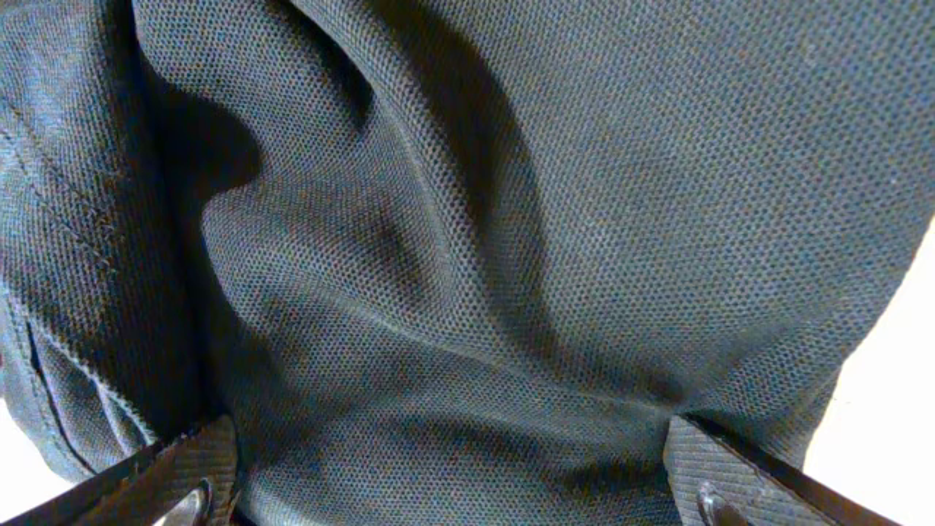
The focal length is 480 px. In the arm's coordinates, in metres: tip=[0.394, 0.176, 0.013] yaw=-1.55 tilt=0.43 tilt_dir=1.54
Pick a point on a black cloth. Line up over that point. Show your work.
Black cloth: pixel (456, 234)
Where the gripper would land: (462, 433)
Offset right in the picture ~ -0.002 m
Offset up in the picture ~ 0.042 m
Picture right, in the arm's axes = (cos(yaw), sin(yaw)) = (cos(-1.55), sin(-1.55)) = (0.021, -1.000)
Picture up, in the arm's axes = (-sin(yaw), cos(yaw)) = (1.000, 0.021)
Move = offset right * picture right + offset up * picture up = -0.002 * (0.021, -1.000) + 0.042 * (1.000, 0.021) = (0.042, 0.003) m
Goal = tip + move = (0.394, 0.176) + (0.042, 0.003) = (0.436, 0.179) m
Length of the move = sqrt(0.042**2 + 0.003**2) = 0.042 m
Lined up before the move (within 0.02 m)? 0.042 >= 0.02, so no
